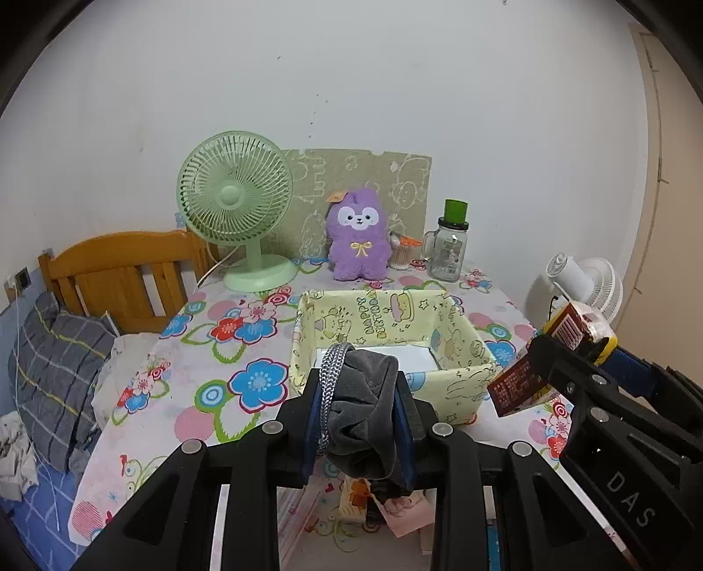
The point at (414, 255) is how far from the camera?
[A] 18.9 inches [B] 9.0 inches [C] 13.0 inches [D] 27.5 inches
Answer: [D] 27.5 inches
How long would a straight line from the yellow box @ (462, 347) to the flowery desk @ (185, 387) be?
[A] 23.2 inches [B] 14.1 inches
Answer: [B] 14.1 inches
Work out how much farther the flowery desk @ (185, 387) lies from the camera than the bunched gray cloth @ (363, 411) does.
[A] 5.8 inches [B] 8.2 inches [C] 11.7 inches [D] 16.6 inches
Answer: [B] 8.2 inches
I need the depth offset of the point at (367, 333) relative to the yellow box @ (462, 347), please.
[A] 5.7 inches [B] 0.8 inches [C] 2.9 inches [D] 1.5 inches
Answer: [C] 2.9 inches
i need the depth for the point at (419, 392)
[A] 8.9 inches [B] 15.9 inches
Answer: [A] 8.9 inches
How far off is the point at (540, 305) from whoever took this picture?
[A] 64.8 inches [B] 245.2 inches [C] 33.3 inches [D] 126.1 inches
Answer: [C] 33.3 inches
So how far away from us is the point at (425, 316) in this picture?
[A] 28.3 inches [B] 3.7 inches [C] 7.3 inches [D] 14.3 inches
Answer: [D] 14.3 inches
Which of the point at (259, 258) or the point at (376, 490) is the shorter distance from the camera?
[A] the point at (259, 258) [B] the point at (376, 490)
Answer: [B] the point at (376, 490)
